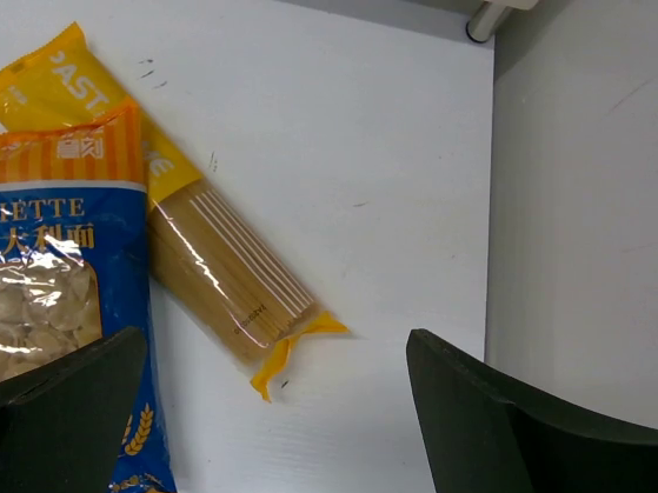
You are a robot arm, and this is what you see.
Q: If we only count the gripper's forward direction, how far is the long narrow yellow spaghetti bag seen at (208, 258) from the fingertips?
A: Roughly 12.8 cm.
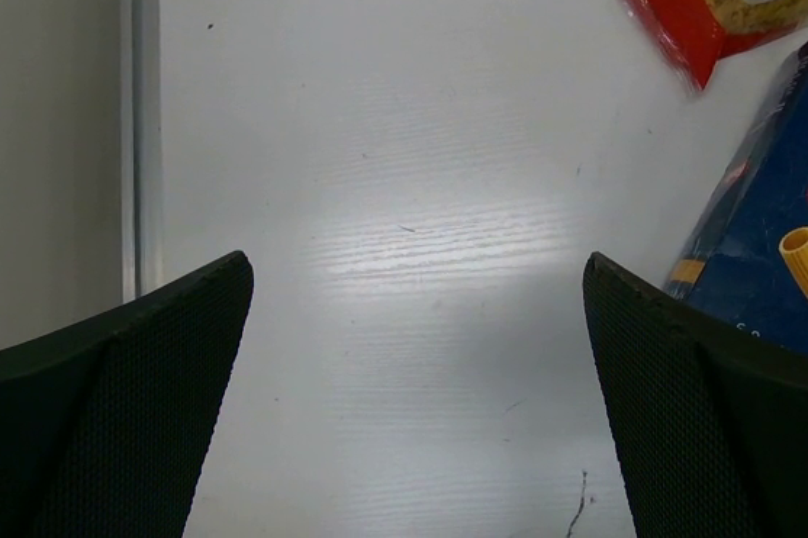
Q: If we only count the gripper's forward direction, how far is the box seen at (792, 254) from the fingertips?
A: Roughly 6.9 cm.
